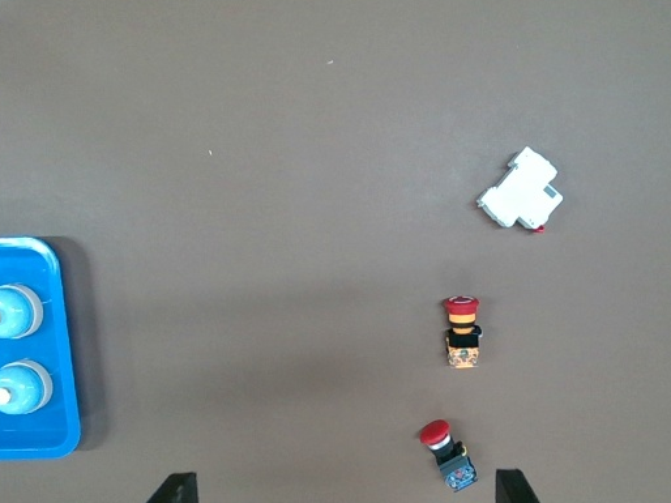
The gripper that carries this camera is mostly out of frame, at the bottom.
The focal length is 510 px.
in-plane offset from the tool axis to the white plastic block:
Right: 0.17 meters, up: 0.12 meters.
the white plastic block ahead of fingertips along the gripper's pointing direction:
0.39 meters.
